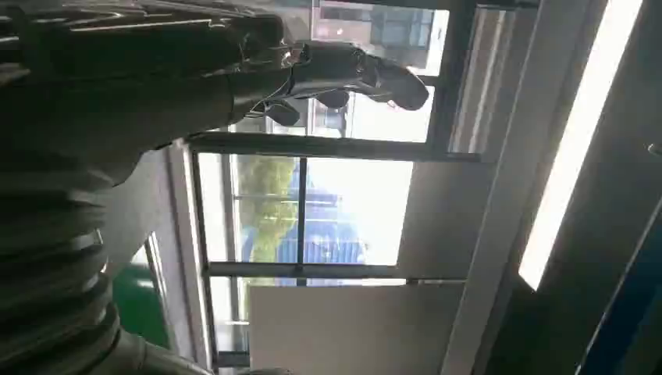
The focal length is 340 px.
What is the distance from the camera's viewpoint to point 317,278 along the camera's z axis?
3.895m

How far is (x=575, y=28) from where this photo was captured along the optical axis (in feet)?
7.291

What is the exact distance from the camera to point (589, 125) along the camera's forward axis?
165.3 centimetres

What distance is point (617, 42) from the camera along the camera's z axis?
1471mm

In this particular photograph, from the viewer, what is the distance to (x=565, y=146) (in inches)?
70.76

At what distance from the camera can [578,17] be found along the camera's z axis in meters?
2.197

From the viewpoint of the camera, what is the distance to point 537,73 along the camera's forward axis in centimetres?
232.8

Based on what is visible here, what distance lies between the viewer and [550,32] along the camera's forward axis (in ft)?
7.317

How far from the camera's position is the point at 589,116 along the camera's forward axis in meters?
1.646
